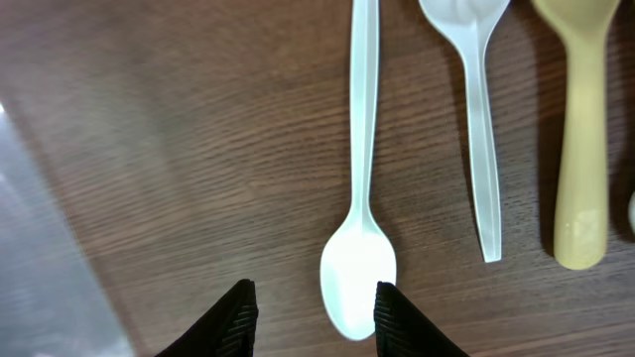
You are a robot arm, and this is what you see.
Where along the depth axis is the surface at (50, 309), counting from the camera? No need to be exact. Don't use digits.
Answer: Seven inches.
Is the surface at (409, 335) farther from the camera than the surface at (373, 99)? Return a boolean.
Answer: False
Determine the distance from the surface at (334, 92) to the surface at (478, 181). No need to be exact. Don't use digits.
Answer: Three inches.
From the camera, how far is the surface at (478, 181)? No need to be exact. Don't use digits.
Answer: Six inches.
